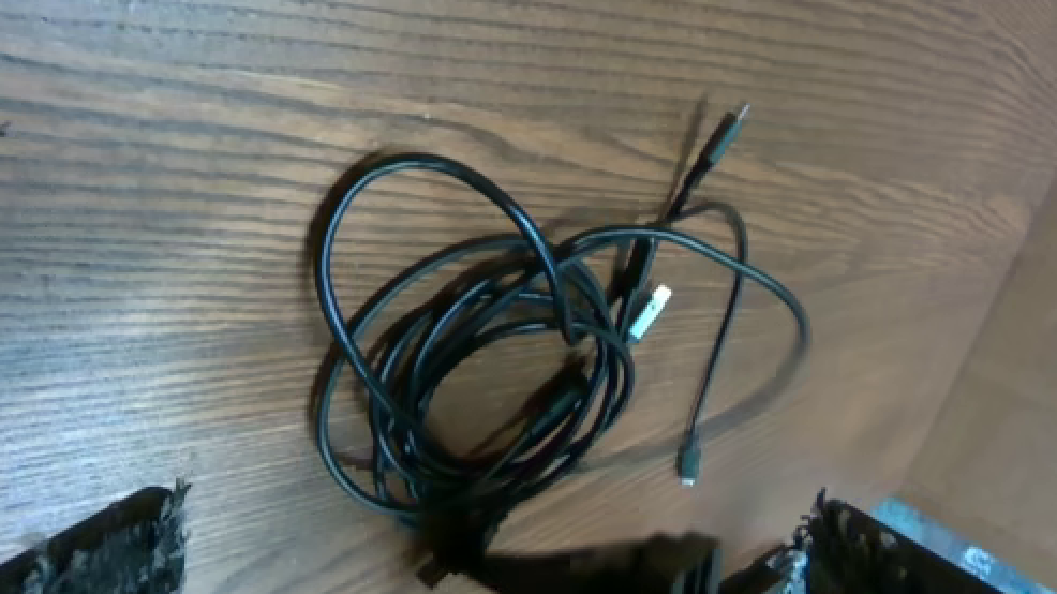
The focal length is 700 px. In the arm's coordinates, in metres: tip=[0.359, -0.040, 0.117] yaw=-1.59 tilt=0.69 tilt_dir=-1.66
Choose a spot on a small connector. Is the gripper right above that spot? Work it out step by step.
Small connector: at (691, 466)
Going straight down, the gripper lands at: (185, 227)
Gap right in the picture: about 0.275 m
Gap up in the picture: about -0.250 m
Picture right, in the arm's axes = (cos(yaw), sin(yaw)) = (cos(-1.59), sin(-1.59)) = (-0.019, -1.000)
Picture up, in the arm's axes = (-sin(yaw), cos(yaw)) = (1.000, -0.019)
Move = gap right * picture right + gap up * picture up = 0.275 * (-0.019, -1.000) + (-0.250) * (1.000, -0.019) = (-0.255, -0.270) m
New position = tip + move = (0.359, -0.040) + (-0.255, -0.270) = (0.104, -0.310) m
Distance to move = sqrt((-0.255)^2 + (-0.270)^2) = 0.371 m
Lined up (within 0.02 m)? 0.371 >= 0.02, so no
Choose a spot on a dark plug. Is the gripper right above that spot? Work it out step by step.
Dark plug: at (725, 123)
Going straight down, the gripper lands at: (185, 227)
Gap right in the picture: about 0.244 m
Gap up in the picture: about -0.014 m (as if seen from straight overhead; perspective puts the point's pixel above the landing spot)
Picture right, in the arm's axes = (cos(yaw), sin(yaw)) = (cos(-1.59), sin(-1.59)) = (-0.019, -1.000)
Picture up, in the arm's axes = (-sin(yaw), cos(yaw)) = (1.000, -0.019)
Move = gap right * picture right + gap up * picture up = 0.244 * (-0.019, -1.000) + (-0.014) * (1.000, -0.019) = (-0.019, -0.244) m
New position = tip + move = (0.359, -0.040) + (-0.019, -0.244) = (0.340, -0.284) m
Distance to move = sqrt((-0.019)^2 + (-0.244)^2) = 0.245 m
Lined up (within 0.02 m)? 0.245 >= 0.02, so no
